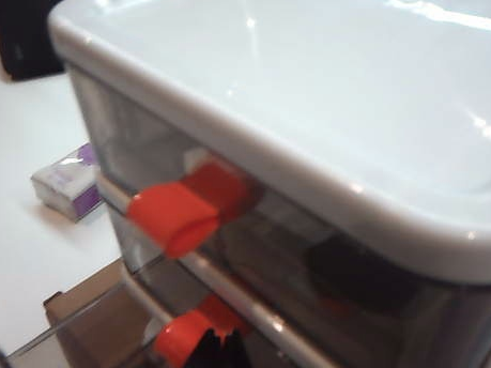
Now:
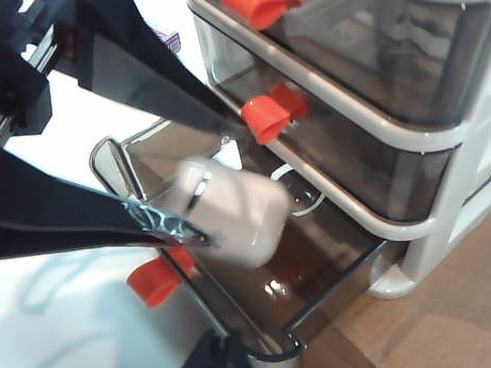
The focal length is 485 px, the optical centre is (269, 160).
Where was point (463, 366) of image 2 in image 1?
out of view
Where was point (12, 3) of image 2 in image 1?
moved
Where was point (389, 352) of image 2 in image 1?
out of view
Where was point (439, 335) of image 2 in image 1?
out of view
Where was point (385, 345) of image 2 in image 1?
out of view
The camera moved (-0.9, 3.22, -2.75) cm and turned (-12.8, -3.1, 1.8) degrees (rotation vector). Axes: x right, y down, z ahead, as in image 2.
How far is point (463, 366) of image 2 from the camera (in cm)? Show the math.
Same point in image 1: out of view, so can't triangulate
Depth by eye ≈ 19.0 cm
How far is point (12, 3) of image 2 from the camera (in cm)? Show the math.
Same point in image 1: it moved, so can't triangulate
Depth by eye ≈ 16.2 cm
